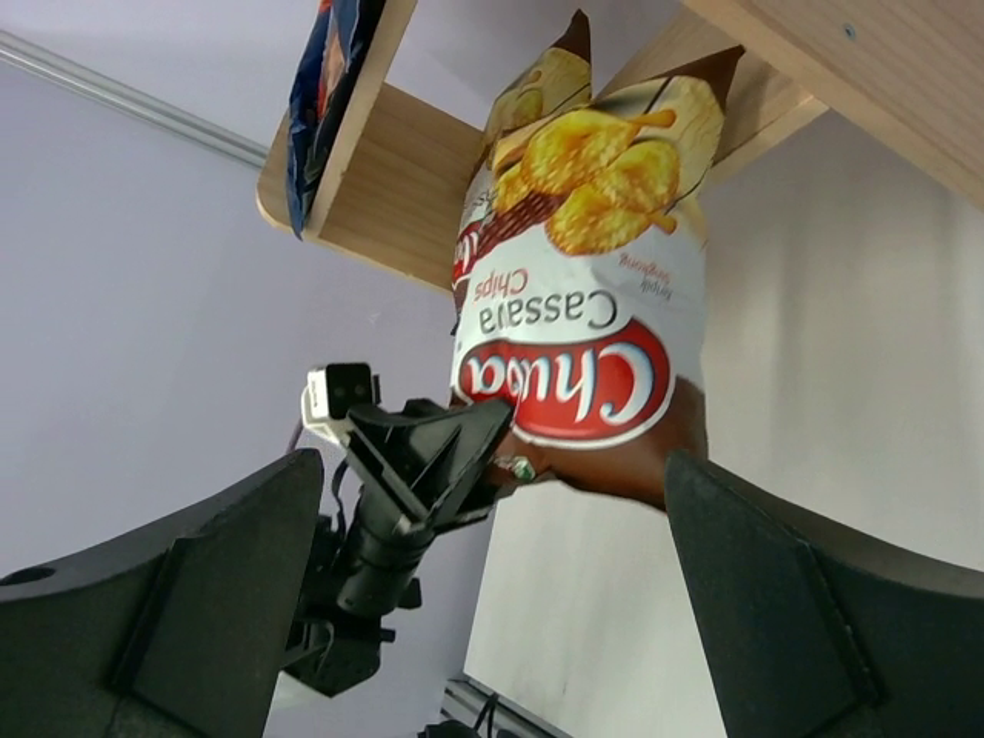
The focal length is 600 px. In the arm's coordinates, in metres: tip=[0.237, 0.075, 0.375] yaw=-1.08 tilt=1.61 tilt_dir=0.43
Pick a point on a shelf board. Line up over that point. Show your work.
Shelf board: at (897, 65)
Going straight down, the gripper lands: right of the image
Offset right in the image ≈ 0.111 m (as if seen from straight overhead; perspective puts the point's pixel left of the landing spot)
Offset up in the image ≈ 0.252 m
Image right, in the arm's axes = (cos(yaw), sin(yaw)) = (cos(-1.08), sin(-1.08)) = (0.471, -0.882)
Image up, in the arm's axes = (-sin(yaw), cos(yaw)) = (0.882, 0.471)
Move = offset right × image right + offset up × image up = 0.111 × (0.471, -0.882) + 0.252 × (0.882, 0.471) = (0.275, 0.021) m
New position = tip + move = (0.237, 0.075) + (0.275, 0.021) = (0.512, 0.096) m
Length of the move = √(0.275² + 0.021²) = 0.276 m
Lined up to begin with (within 0.02 m)? 0.276 ≥ 0.02, so no
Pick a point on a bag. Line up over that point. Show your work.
Bag: at (581, 303)
Going straight down, the gripper lands: right of the image
Offset right in the image ≈ -0.035 m
Offset up in the image ≈ 0.136 m
Image right, in the arm's axes = (cos(yaw), sin(yaw)) = (cos(-1.08), sin(-1.08)) = (0.471, -0.882)
Image up, in the arm's axes = (-sin(yaw), cos(yaw)) = (0.882, 0.471)
Move = offset right × image right + offset up × image up = -0.035 × (0.471, -0.882) + 0.136 × (0.882, 0.471) = (0.103, 0.095) m
New position = tip + move = (0.237, 0.075) + (0.103, 0.095) = (0.340, 0.170) m
Length of the move = √(0.103² + 0.095²) = 0.140 m
Lined up to begin with (within 0.02 m)? 0.140 ≥ 0.02, so no
